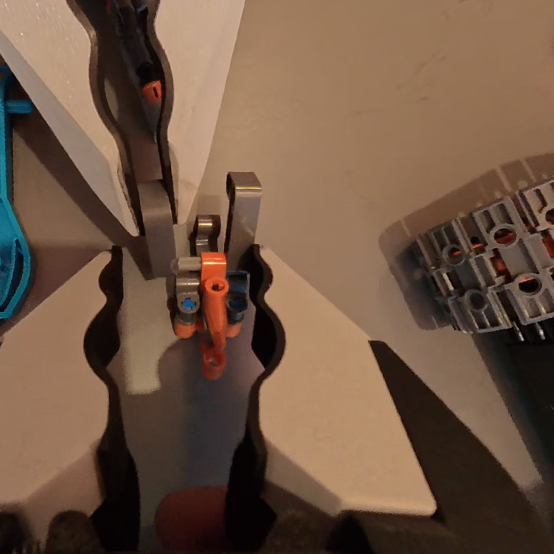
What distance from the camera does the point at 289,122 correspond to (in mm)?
185

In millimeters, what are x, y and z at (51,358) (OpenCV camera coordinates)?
(-46, 16, 78)

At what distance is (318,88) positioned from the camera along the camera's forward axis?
19.3 cm

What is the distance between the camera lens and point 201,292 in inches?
5.29

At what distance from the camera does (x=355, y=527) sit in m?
0.064

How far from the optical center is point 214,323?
131 mm

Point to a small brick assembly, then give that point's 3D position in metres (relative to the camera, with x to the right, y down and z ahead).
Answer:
(201, 295), at (-0.026, 0.006, 0.135)

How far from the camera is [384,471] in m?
0.071

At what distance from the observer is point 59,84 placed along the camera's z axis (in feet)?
0.311

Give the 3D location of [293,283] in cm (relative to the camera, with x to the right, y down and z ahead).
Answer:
(0.2, 0.2, 11.5)

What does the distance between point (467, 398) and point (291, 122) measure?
5.04 inches

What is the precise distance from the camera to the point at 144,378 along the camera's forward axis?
14.2 cm

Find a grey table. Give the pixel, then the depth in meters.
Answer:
(368,67), 0.204 meters
